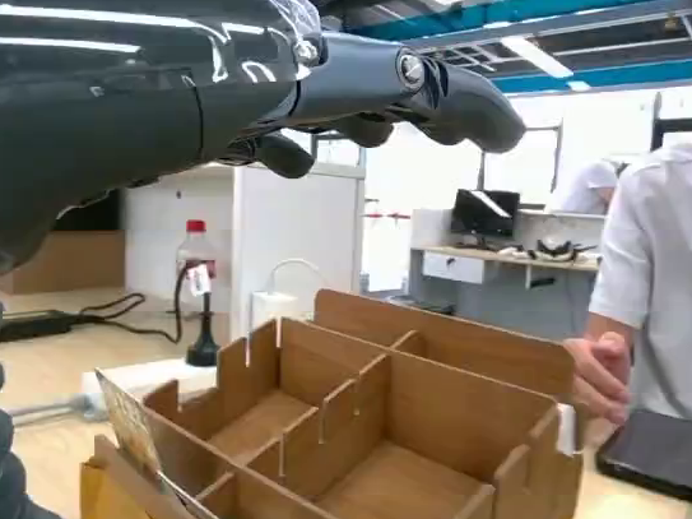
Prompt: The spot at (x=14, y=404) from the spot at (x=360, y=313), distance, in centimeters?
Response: 34.6cm

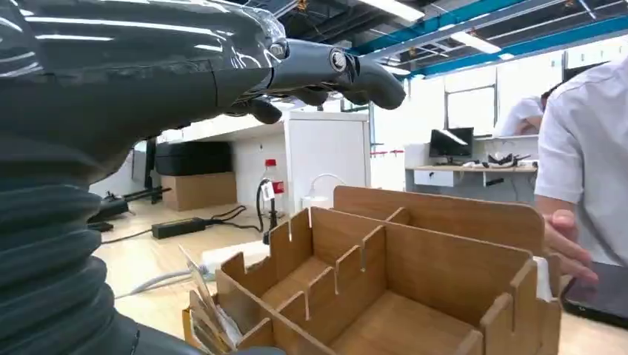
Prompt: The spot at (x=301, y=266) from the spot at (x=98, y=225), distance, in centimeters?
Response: 71.4cm

